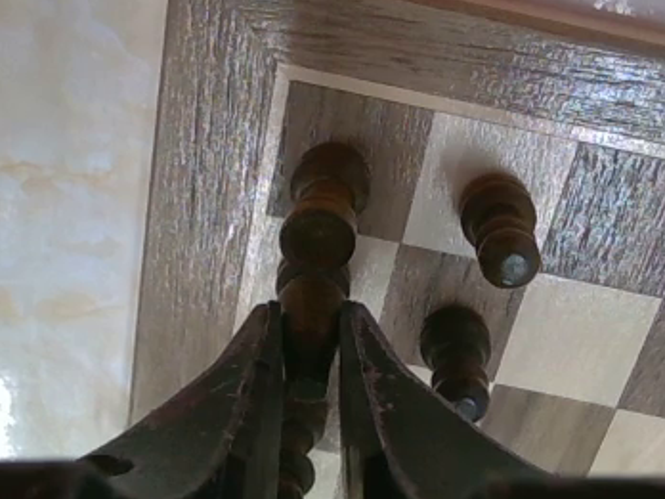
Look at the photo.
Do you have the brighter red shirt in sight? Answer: No.
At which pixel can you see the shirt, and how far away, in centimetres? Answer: No shirt in this image.
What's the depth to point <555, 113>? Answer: 14.9 centimetres.
